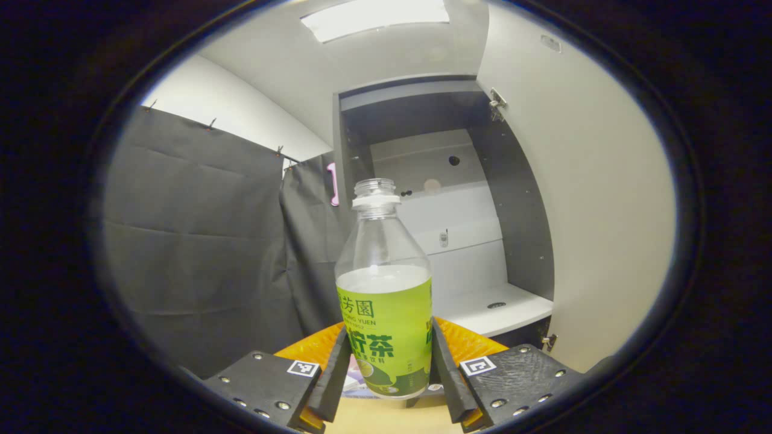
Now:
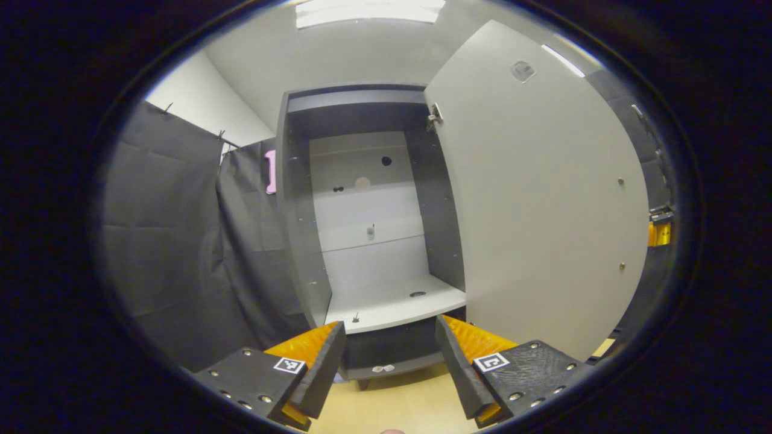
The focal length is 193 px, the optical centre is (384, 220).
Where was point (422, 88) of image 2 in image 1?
[473, 77]
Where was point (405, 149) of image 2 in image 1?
[471, 146]
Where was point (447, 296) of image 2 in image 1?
[530, 307]
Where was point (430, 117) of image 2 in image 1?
[492, 103]
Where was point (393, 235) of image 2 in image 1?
[469, 241]
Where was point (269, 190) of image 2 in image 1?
[334, 202]
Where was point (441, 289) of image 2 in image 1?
[523, 299]
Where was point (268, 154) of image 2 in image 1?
[329, 167]
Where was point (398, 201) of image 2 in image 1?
[472, 203]
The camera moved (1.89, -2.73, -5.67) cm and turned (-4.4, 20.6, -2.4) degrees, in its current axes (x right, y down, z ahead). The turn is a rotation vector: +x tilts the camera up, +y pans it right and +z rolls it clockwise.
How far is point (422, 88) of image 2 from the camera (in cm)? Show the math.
Same point in image 1: (473, 77)
Lens distortion: too large to triangulate
Depth by eye ≈ 44.3 cm
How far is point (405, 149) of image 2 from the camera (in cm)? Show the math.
Same point in image 1: (471, 146)
Lens distortion: too large to triangulate
Depth by eye ≈ 73.2 cm
